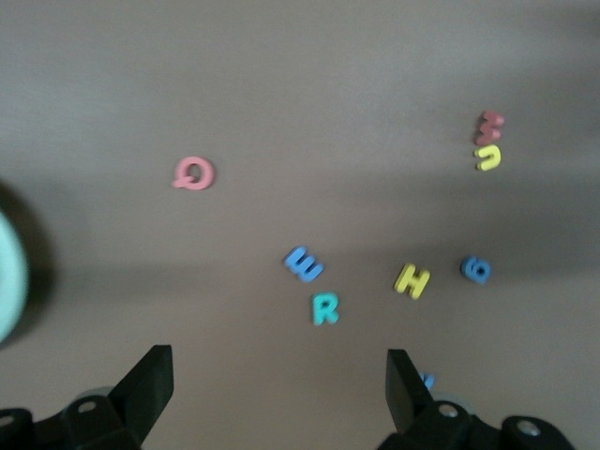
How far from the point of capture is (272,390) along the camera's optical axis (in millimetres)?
416

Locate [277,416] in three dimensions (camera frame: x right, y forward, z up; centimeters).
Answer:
(-2.9, 42.5, -22.0)

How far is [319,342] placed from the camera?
412 millimetres

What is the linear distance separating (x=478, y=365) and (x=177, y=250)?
388 millimetres

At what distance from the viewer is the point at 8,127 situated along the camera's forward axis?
1.049 ft

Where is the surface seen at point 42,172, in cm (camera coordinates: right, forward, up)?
(-24.0, 33.1, 5.2)

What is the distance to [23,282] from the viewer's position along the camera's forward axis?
32.3 cm

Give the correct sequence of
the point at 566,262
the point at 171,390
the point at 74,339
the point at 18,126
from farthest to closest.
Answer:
the point at 566,262 > the point at 74,339 > the point at 18,126 > the point at 171,390

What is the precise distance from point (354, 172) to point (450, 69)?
142 millimetres

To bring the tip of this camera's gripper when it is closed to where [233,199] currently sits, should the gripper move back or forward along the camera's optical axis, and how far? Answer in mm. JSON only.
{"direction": "forward", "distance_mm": 199}

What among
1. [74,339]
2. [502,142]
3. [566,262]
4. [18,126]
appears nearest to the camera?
[18,126]

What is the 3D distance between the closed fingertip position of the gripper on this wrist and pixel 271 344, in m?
0.250

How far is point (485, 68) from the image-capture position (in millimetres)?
373

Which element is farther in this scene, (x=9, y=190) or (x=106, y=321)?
(x=106, y=321)

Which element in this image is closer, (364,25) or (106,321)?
(364,25)

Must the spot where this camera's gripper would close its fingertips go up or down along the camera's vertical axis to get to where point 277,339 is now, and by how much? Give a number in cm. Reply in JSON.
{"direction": "down", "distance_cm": 6.1}

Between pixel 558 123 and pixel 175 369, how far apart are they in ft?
1.641

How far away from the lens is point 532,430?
0.306 ft

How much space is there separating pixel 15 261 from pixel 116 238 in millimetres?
82

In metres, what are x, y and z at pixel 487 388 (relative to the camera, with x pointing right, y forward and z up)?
(0.237, 0.463, -0.205)

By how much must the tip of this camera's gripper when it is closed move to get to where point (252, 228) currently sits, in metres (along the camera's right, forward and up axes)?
(-0.041, 0.208, 0.063)

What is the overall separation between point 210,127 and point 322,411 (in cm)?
34.5

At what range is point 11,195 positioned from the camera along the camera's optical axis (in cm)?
33.1

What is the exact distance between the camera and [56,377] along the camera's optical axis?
1.227 ft

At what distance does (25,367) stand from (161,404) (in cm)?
33.2

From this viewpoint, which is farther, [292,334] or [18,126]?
[292,334]

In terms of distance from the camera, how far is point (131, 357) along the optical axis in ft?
1.253
